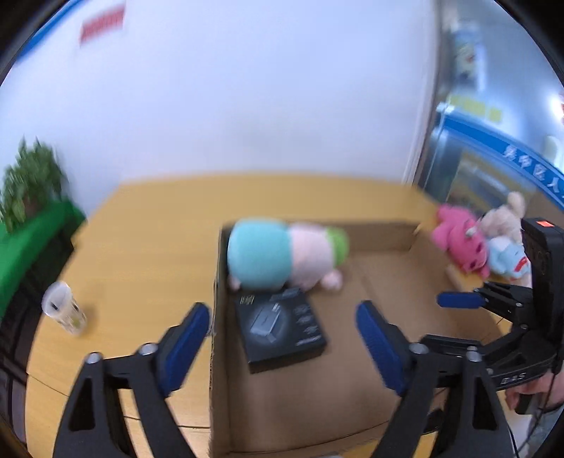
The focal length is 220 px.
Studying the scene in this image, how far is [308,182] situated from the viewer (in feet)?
2.495

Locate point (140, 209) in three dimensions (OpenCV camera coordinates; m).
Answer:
(-0.420, -0.099, 0.536)

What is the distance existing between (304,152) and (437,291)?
0.673 meters

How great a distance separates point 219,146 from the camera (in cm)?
71.8

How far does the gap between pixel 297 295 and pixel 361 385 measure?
0.154 metres

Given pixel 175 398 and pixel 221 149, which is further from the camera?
pixel 221 149

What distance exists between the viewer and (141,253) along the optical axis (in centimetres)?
39.1

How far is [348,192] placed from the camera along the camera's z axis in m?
0.727

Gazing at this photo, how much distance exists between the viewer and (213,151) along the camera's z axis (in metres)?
0.724

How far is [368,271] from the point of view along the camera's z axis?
403mm

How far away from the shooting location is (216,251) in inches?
16.58

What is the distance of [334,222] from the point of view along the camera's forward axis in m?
0.409

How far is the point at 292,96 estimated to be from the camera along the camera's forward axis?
0.647 meters

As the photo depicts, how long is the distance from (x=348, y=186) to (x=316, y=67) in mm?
479

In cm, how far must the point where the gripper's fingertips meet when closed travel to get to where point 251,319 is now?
13.9

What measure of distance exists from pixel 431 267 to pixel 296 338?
35.6 centimetres

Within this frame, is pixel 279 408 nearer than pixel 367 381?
Yes

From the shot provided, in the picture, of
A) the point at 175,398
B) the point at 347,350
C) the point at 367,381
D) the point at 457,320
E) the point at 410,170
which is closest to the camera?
the point at 175,398

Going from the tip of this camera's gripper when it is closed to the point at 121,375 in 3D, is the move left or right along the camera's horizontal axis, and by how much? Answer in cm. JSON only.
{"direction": "left", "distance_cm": 6.0}

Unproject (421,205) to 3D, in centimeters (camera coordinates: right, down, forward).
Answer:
(56.0, -15.3, 74.2)

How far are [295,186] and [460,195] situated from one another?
767 mm

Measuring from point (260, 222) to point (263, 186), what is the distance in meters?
0.416

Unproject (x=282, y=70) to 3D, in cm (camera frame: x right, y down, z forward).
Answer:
(0.1, -60.1, 57.8)

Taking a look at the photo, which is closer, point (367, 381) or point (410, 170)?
point (367, 381)

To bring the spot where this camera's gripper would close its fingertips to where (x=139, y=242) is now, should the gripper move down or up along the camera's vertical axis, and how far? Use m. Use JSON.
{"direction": "up", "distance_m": 0.036}

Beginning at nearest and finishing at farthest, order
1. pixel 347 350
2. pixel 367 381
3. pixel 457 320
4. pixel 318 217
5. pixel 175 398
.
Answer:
pixel 175 398 < pixel 367 381 < pixel 347 350 < pixel 457 320 < pixel 318 217

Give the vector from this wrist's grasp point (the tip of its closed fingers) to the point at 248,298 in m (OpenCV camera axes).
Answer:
(-0.044, 0.037, 0.146)
